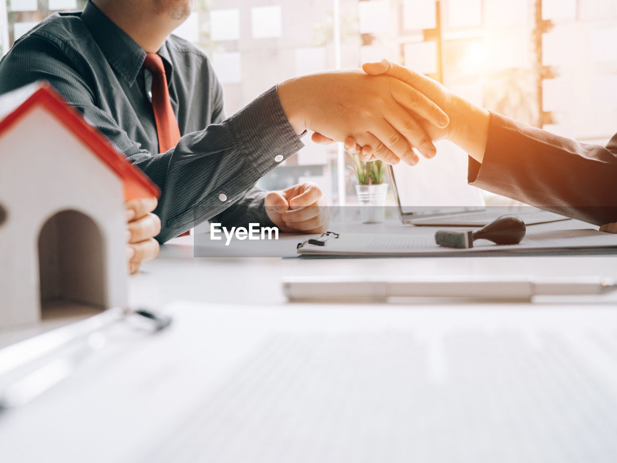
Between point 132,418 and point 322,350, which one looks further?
point 322,350

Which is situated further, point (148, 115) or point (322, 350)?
point (148, 115)

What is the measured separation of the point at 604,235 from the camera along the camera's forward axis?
0.81 metres

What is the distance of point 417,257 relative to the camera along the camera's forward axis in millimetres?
684

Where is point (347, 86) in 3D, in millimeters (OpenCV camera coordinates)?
(70, -262, 848)

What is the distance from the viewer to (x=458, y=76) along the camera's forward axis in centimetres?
300

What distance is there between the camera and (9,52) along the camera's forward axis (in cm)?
99

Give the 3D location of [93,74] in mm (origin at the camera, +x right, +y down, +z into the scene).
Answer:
(-478, -348, 1030)

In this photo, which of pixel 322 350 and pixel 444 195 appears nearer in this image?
pixel 322 350

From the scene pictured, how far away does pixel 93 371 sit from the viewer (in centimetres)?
28

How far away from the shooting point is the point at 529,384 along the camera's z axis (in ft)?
0.80

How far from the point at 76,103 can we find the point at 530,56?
283cm

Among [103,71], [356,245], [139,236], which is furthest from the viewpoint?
[103,71]

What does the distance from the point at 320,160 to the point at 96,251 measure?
2965 mm

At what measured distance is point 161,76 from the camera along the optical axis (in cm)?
120

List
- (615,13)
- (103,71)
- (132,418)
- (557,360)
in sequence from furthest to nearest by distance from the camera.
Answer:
(615,13) > (103,71) > (557,360) > (132,418)

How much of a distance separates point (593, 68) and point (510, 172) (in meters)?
2.56

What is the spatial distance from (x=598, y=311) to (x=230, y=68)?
3.15 meters

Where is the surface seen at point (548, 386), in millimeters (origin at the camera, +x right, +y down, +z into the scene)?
(121, 78, 240)

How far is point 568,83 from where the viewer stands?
2890 mm

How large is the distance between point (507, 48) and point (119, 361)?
3.20 meters

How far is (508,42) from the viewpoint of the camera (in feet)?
9.58

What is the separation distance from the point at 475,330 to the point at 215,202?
598 mm
